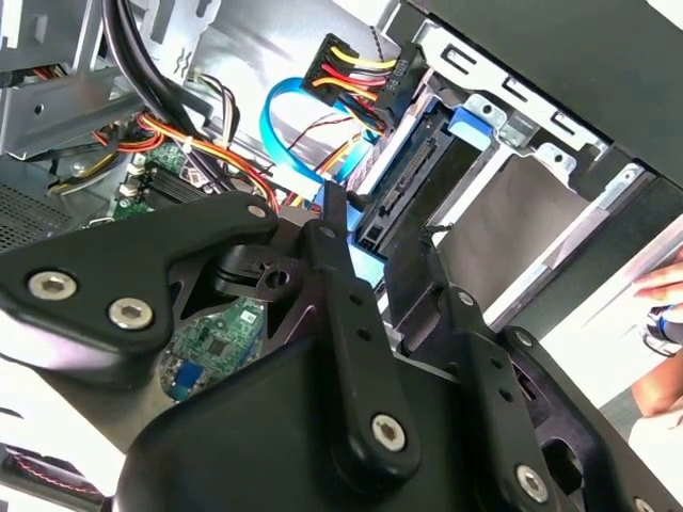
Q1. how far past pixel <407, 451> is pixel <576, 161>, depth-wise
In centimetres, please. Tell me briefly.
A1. Roughly 10.2 cm.

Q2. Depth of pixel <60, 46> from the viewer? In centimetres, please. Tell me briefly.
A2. About 26.0 cm.

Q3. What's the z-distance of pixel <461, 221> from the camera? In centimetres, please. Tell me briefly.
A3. Roughly 33.2 cm.

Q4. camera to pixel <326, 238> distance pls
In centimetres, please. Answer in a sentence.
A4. Its depth is about 11.0 cm.

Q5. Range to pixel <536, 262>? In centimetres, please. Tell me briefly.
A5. Approximately 18.0 cm.

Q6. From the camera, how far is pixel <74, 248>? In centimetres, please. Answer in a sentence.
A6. That's 7.3 cm.

